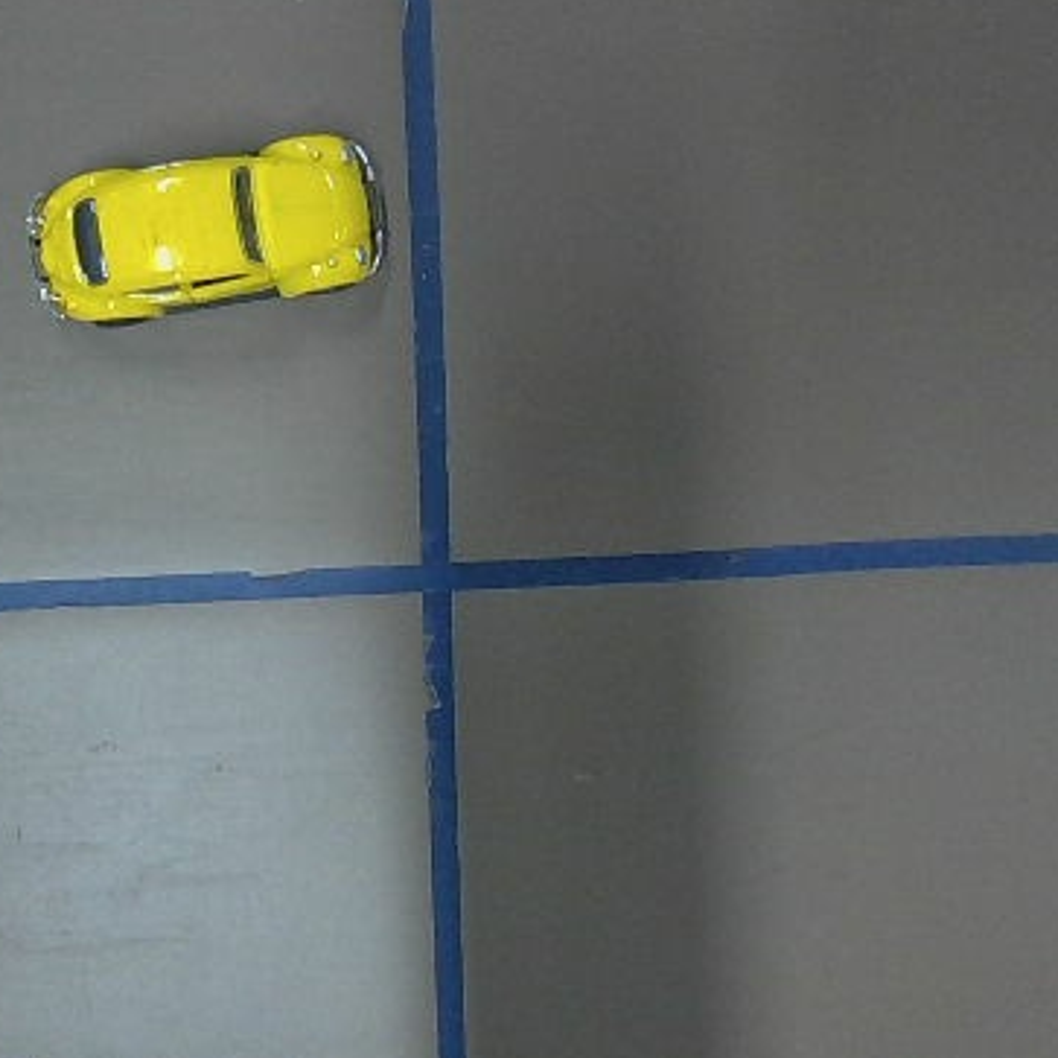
- What is the length of the yellow beetle car at its widest or tallest, whichever is longer (cm)? Format: JSON
- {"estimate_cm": 11.3}
- Please check if the yellow beetle car's width goes beyond 1.7 cm. Format: JSON
- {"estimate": true}
- Tell me the distance between the camera and the yellow beetle car. Use cm. Format: JSON
- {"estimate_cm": 41.9}
